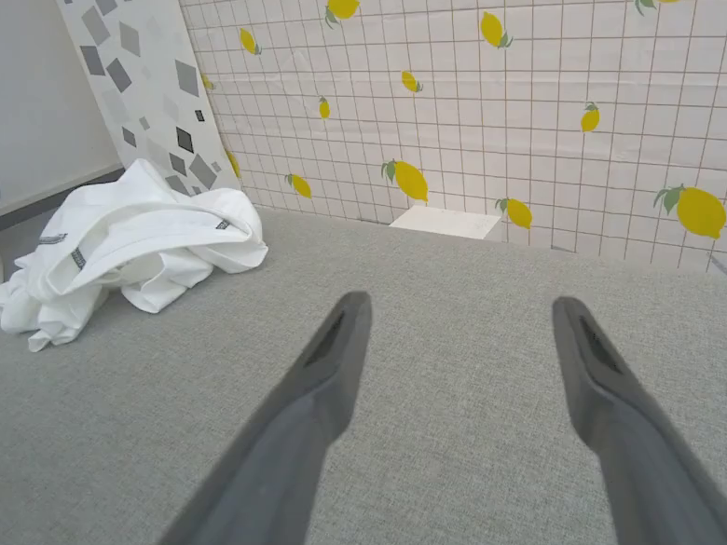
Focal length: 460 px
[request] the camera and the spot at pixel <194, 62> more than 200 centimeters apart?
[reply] no
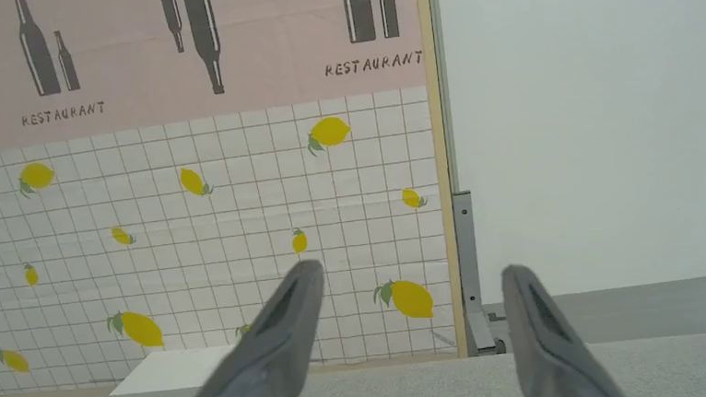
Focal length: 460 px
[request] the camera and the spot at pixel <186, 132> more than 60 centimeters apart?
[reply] yes
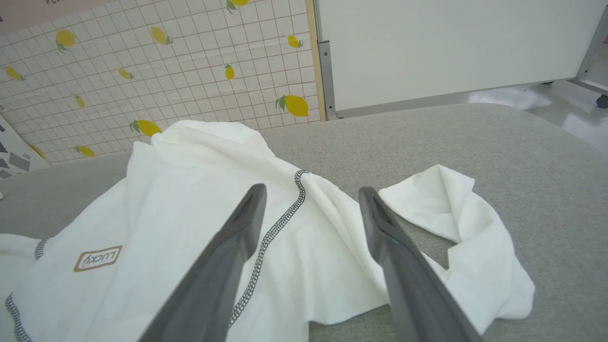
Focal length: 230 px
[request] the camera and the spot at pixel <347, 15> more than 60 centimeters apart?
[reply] yes
